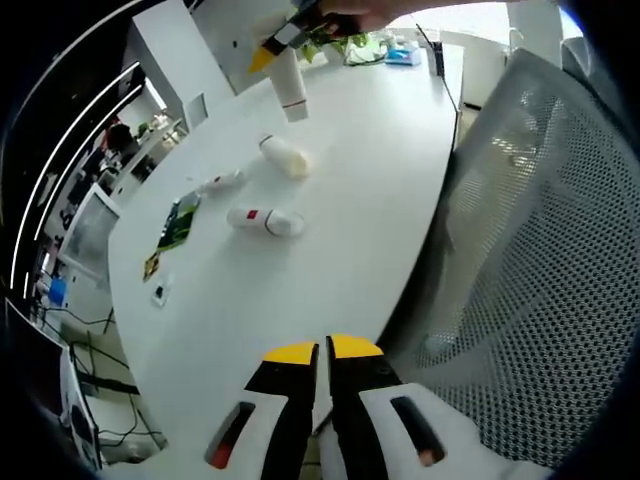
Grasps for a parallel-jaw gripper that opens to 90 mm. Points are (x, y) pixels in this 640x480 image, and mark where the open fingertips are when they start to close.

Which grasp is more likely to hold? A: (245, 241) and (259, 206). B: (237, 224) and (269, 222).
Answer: A

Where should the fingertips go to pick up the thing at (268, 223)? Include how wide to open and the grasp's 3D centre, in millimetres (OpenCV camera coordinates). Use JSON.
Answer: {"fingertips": [[249, 245], [258, 205]], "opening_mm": 72, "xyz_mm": [-101, -23, 296]}

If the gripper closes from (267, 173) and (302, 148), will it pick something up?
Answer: Yes

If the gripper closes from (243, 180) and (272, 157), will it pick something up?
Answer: No

